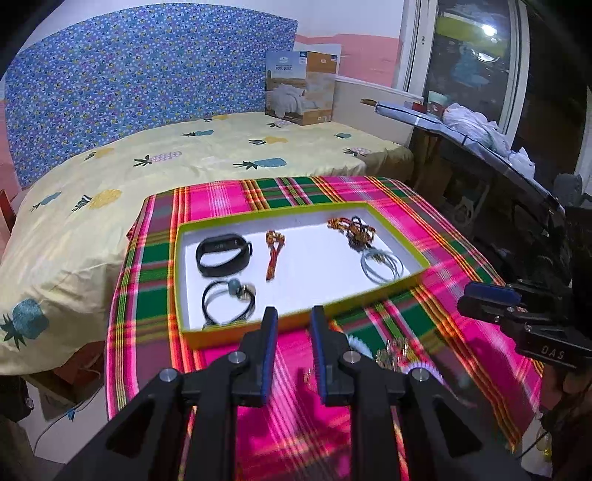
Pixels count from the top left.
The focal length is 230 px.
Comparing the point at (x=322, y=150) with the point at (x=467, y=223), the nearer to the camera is the point at (x=322, y=150).
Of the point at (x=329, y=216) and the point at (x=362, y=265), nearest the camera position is the point at (x=362, y=265).
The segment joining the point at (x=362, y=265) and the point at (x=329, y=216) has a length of 9.7 cm.
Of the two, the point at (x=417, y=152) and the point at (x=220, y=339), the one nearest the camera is the point at (x=220, y=339).
